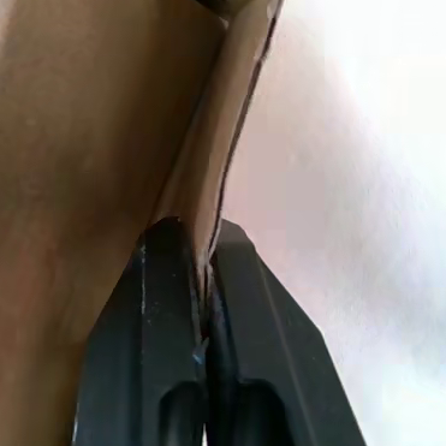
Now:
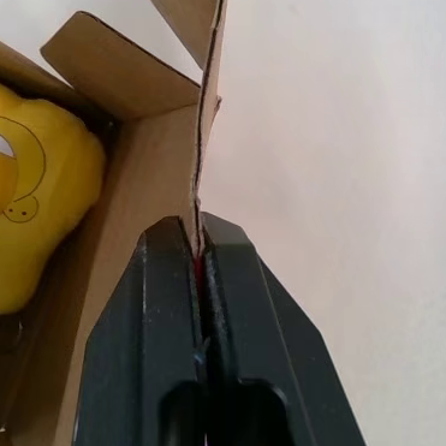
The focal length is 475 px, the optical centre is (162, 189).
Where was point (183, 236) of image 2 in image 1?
on the gripper
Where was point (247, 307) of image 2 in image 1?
on the gripper
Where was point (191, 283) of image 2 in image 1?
on the gripper
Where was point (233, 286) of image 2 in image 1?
on the gripper
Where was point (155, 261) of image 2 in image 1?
on the gripper
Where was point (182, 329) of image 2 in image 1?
on the gripper
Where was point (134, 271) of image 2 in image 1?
on the gripper
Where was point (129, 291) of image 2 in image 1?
on the gripper
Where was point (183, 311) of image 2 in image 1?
on the gripper
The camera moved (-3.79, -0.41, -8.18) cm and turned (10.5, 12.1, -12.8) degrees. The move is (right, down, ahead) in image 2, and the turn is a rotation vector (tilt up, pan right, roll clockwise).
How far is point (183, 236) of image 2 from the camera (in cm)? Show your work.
Same point in image 1: it moves with the camera, so can't triangulate
Estimated depth ≈ 7.8 cm
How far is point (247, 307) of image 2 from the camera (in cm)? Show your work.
Same point in image 1: it moves with the camera, so can't triangulate
Estimated depth ≈ 6.5 cm
